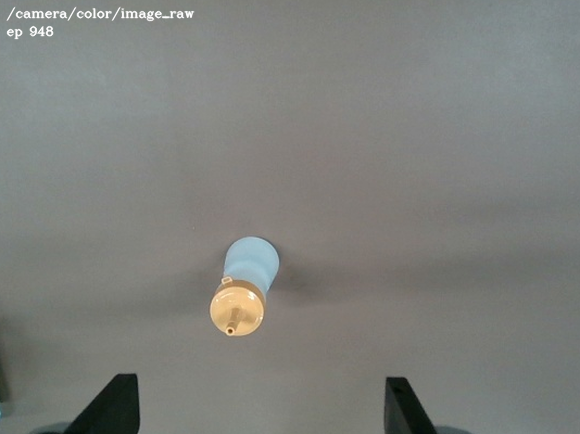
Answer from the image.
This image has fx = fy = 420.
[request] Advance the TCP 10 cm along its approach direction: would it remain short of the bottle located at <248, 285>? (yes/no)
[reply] yes
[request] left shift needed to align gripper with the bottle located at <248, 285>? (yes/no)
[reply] yes
